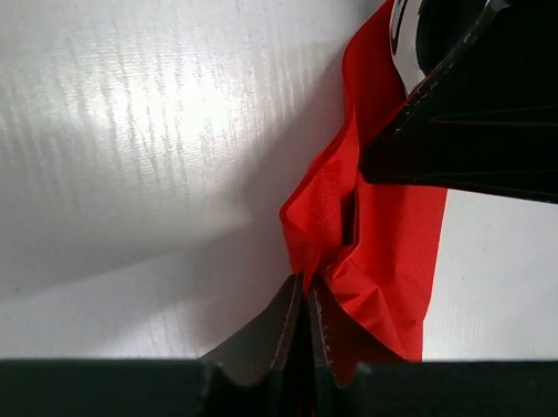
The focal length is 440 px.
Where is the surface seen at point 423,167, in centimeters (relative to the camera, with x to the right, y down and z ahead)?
(5.3, -1.5, 16.1)

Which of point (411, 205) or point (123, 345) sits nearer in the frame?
point (123, 345)

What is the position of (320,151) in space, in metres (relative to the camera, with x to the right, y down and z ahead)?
(0.015, -0.022, 0.172)

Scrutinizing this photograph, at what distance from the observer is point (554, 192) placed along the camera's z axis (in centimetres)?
13.7

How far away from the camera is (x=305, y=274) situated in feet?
0.537

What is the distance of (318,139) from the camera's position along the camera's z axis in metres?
0.170

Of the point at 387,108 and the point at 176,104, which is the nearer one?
the point at 176,104

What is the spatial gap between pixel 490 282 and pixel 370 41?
171 mm

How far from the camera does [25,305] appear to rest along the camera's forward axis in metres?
0.130

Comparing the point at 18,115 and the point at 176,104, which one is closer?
the point at 18,115

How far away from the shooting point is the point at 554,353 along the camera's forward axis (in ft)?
1.124

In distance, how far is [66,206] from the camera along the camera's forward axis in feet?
0.426

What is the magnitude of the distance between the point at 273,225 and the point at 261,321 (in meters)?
0.068

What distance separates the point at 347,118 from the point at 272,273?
67 mm

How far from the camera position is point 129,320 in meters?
0.146

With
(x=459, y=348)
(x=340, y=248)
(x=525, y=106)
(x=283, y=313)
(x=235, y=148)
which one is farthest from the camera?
(x=459, y=348)

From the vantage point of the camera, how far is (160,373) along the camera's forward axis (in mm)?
36

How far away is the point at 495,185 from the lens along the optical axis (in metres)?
0.148

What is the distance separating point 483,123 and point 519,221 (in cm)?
15.2

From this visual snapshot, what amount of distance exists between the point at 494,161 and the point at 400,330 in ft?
0.308

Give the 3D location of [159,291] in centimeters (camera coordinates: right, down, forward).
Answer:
(-4.1, 2.8, 14.9)

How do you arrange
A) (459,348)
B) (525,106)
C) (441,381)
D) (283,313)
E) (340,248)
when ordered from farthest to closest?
1. (459,348)
2. (340,248)
3. (525,106)
4. (283,313)
5. (441,381)

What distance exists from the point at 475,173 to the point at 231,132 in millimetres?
86
